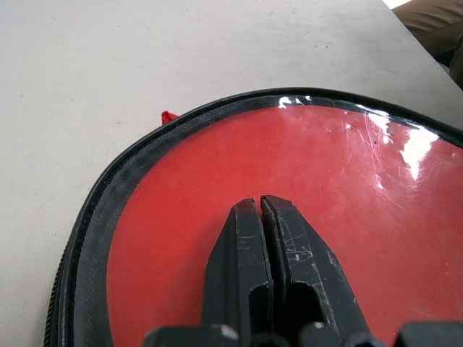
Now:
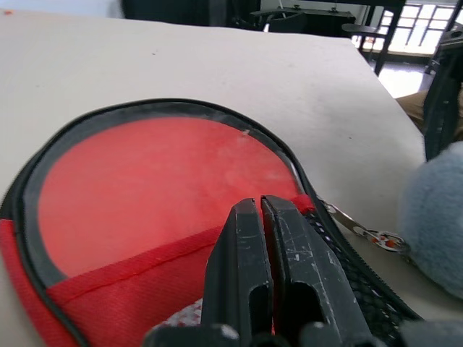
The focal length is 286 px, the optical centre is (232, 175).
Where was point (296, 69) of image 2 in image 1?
out of view
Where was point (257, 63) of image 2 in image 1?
out of view
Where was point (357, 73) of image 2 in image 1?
out of view
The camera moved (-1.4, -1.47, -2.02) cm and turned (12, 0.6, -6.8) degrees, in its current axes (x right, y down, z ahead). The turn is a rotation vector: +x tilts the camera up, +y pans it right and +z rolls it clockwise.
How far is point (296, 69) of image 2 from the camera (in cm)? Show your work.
In image 1: out of view, so can't triangulate
Depth ≈ 41.1 cm
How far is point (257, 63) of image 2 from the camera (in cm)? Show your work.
In image 1: out of view, so can't triangulate
Depth ≈ 41.9 cm
